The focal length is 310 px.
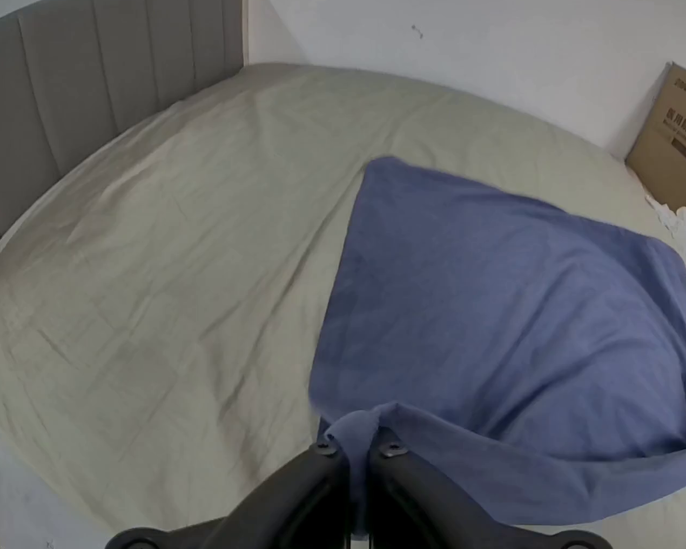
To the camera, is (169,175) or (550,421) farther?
(169,175)

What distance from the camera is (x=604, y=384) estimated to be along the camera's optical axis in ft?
0.710

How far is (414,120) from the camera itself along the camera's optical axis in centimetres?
57.1

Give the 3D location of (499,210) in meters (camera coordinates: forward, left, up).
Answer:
(0.386, -0.216, 0.092)

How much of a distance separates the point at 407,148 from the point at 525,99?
2.458 feet

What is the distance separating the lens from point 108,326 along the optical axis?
0.224 m

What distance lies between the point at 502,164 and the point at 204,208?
0.494m

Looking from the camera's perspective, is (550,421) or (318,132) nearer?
(550,421)

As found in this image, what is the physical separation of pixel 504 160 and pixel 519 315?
1.218ft

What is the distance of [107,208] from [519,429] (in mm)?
525

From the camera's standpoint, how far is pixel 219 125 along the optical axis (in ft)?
1.634

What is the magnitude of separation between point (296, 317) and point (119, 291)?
183 millimetres

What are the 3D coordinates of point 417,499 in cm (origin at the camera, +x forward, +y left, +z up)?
(5.9, -1.8, -5.4)

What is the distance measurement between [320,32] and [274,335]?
1.062 m

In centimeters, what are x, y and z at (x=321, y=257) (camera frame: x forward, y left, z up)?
(29.7, 2.1, 1.7)

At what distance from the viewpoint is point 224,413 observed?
192 mm

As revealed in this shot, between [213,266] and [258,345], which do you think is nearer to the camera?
[258,345]

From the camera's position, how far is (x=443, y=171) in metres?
0.435

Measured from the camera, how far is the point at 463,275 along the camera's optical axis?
11.71 inches

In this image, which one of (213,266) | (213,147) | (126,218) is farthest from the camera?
(213,147)

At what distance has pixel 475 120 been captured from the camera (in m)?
0.645

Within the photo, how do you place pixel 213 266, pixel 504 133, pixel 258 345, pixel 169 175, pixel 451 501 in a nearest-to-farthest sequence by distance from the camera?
pixel 451 501, pixel 258 345, pixel 213 266, pixel 169 175, pixel 504 133

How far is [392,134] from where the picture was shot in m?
0.508
